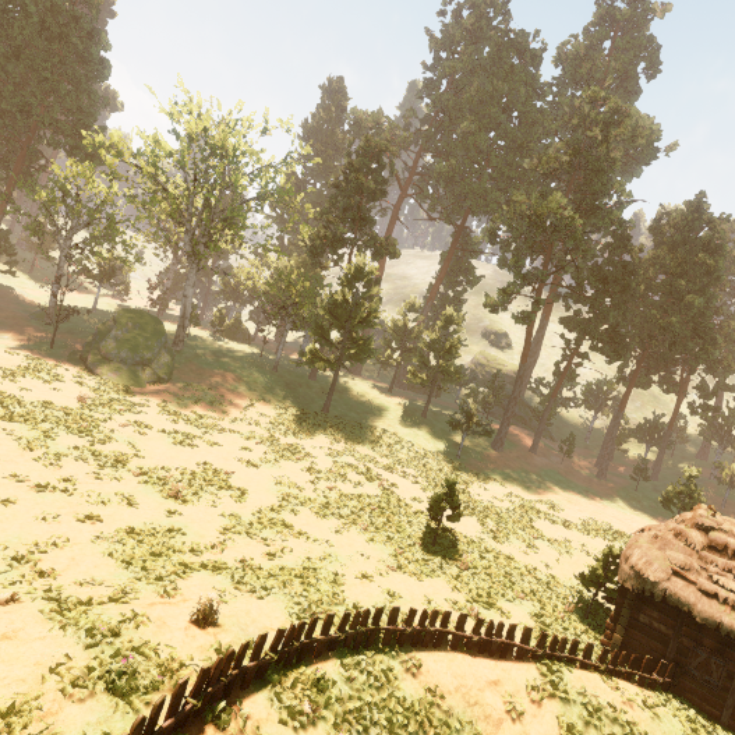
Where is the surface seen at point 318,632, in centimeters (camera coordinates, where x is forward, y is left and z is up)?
(1370, 141, -794)

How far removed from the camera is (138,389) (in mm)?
33794

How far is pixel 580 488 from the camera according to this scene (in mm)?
42417

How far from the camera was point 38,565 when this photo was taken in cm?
1331

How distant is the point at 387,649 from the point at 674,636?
11.3 m

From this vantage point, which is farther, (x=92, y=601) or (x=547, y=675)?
(x=547, y=675)

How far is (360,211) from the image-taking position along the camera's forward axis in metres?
42.5

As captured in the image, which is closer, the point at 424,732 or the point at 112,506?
the point at 424,732

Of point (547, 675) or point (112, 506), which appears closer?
point (547, 675)

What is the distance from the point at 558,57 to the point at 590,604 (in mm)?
64305

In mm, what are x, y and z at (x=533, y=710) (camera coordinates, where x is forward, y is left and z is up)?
(13800, -5209, -10667)

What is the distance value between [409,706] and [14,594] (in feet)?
34.3

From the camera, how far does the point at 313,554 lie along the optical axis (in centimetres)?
1844

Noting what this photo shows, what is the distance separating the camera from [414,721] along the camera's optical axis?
1259cm

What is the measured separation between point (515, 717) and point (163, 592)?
11050mm

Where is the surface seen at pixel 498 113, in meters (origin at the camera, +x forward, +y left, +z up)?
(51.46, -15.70, 30.19)

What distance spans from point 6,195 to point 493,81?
53878 millimetres

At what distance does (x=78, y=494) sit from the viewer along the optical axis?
17832mm

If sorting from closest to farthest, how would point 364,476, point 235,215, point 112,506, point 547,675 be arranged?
point 547,675, point 112,506, point 364,476, point 235,215

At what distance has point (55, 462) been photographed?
1943 cm

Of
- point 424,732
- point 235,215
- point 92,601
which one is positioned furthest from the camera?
point 235,215

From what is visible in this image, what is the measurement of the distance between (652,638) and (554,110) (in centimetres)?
6485

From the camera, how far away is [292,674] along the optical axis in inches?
463
